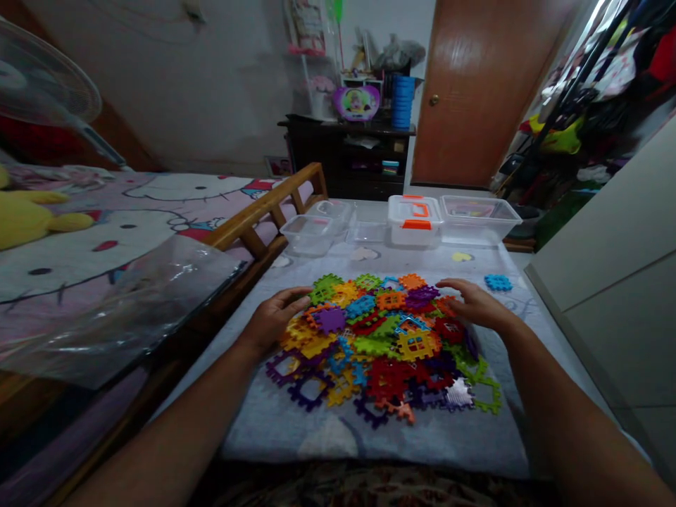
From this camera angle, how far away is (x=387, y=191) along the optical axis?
1.780 metres

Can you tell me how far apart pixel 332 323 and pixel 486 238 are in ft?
1.721

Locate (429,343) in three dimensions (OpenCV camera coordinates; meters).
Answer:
(0.138, 0.184, 0.314)

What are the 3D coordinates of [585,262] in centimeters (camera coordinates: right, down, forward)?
(99.2, 5.4, 66.3)

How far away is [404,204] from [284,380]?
21.61 inches

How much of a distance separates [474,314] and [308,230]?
506 mm

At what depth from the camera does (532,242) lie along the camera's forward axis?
1.223 metres

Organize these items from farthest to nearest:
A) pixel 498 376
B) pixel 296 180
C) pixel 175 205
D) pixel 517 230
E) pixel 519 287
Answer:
1. pixel 517 230
2. pixel 175 205
3. pixel 296 180
4. pixel 519 287
5. pixel 498 376

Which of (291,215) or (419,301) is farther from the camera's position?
(291,215)

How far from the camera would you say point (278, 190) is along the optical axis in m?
0.746

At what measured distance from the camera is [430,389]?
29.7 cm

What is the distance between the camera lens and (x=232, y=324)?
1.483 ft

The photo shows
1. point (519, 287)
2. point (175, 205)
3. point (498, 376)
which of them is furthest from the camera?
point (175, 205)

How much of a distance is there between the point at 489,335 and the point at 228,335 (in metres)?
0.456

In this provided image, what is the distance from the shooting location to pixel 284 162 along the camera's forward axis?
2.459m

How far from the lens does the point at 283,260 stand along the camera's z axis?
1.937 ft

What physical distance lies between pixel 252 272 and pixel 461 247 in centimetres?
59.9

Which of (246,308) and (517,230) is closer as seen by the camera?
(246,308)

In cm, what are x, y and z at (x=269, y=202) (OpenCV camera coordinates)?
(-18.6, -19.4, 69.6)

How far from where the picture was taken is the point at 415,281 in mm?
463

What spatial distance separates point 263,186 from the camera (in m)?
1.147

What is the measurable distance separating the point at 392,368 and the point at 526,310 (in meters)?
0.323

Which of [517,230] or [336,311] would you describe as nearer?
[336,311]
